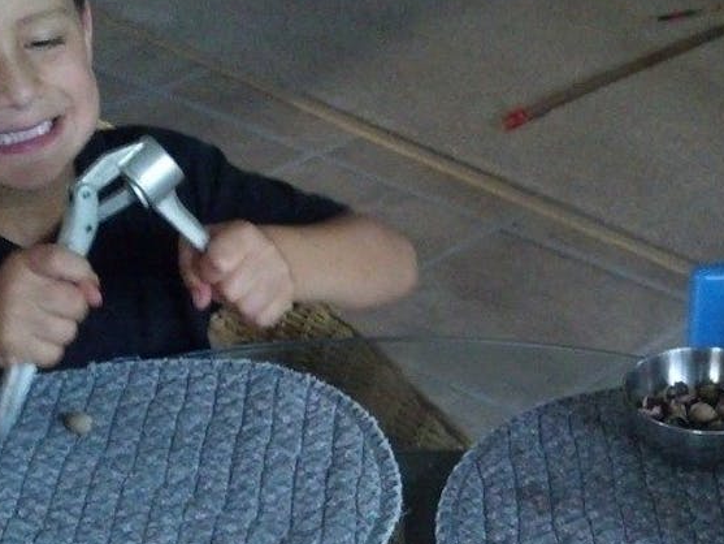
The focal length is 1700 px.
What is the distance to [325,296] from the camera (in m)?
1.33

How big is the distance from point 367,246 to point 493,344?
0.14 meters

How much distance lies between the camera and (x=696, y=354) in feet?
3.64

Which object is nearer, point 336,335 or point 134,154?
point 134,154

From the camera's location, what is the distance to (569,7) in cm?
354

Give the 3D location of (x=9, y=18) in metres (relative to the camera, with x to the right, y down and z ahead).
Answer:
(-0.24, -0.18, 1.21)

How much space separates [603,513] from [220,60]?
8.08ft

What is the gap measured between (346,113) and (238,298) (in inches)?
78.8

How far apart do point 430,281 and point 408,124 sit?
54 cm

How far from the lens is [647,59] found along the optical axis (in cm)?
329

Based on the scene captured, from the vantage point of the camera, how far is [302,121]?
3.11 metres

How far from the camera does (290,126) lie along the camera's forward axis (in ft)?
10.1

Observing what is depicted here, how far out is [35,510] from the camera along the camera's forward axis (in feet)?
3.37

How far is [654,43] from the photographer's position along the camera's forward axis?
3.38m

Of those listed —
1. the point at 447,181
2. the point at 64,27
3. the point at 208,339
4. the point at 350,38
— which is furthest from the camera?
the point at 350,38

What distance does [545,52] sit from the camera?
3.35 metres

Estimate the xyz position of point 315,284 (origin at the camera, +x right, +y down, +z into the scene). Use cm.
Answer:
(-4, 1, 132)

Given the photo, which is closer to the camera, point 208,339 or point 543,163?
point 208,339

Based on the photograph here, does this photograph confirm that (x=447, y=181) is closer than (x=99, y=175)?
No

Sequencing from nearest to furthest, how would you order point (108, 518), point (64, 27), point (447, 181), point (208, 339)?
point (108, 518)
point (64, 27)
point (208, 339)
point (447, 181)

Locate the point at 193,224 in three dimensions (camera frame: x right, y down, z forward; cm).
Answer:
(-11, -3, 112)

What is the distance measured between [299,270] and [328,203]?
119mm

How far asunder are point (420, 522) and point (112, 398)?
23 cm
